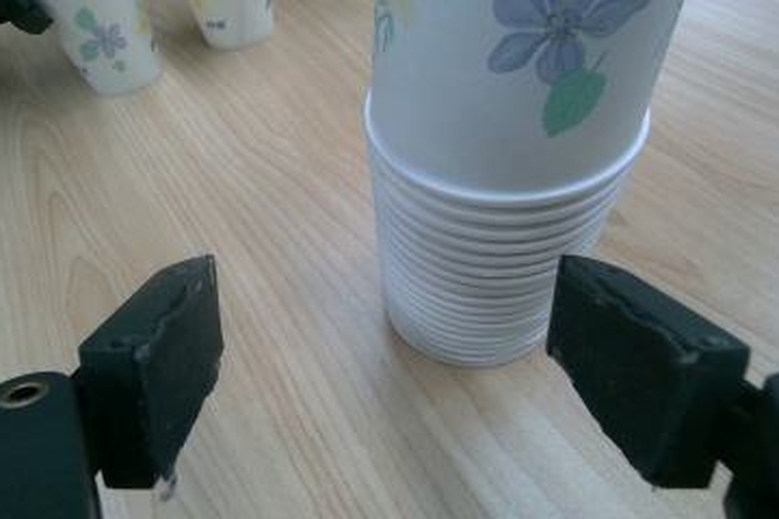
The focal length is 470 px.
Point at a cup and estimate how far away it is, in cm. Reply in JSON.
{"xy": [234, 22], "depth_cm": 32.5}
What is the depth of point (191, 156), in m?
0.28
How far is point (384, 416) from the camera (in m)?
0.18
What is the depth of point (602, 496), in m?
0.15
